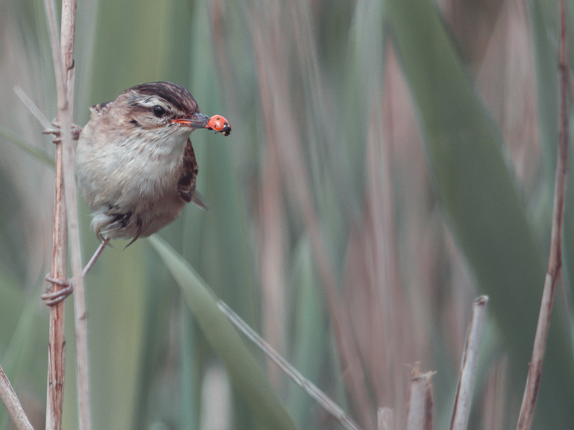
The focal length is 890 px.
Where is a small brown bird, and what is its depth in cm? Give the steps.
Pixel: (137, 165)
Opposite edges: (54, 302), (180, 85)
Span in pixels = √((180 − 54)² + (302 − 85)²) = 251 px
Real span ≈ 8.5 cm
Depth = focal length × real span / span in pixels = 890 × 8.5 / 251 = 30.1 cm
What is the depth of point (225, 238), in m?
0.331
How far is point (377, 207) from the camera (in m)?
0.291
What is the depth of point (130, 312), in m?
0.285
